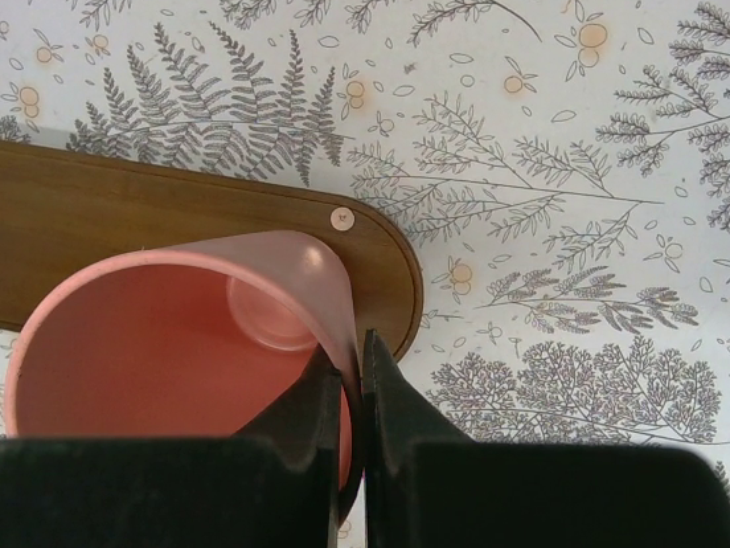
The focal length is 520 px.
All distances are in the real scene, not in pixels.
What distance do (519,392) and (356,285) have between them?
0.11m

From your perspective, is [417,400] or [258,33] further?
[258,33]

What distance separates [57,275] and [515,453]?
0.29 metres

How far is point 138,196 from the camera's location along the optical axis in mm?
258

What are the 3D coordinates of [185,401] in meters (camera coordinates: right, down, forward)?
(-0.063, 0.045, 0.182)

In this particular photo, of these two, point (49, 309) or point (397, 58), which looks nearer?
point (49, 309)

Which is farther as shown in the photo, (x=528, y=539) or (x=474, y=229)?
(x=474, y=229)

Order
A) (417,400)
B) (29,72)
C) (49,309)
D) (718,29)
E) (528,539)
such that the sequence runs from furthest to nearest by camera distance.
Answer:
1. (29,72)
2. (718,29)
3. (49,309)
4. (417,400)
5. (528,539)

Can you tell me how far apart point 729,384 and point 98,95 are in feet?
1.21

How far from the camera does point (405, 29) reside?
25.8 cm

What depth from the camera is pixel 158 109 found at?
0.28 m

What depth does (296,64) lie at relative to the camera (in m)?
0.27

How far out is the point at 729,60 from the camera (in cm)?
24.5

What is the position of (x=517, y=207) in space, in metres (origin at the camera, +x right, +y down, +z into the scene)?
(0.078, -0.034, 0.266)

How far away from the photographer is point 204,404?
188 millimetres

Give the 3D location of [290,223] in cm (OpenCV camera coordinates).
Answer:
(-3.6, -2.5, 25.2)

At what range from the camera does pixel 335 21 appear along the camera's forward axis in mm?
261

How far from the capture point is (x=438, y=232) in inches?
10.74

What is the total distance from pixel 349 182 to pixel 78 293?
0.17 m

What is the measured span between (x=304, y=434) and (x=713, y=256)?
26.0cm

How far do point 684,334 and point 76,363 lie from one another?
0.28 metres

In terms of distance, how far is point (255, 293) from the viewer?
24.2 cm

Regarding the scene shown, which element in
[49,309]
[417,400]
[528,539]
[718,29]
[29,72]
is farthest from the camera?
[29,72]
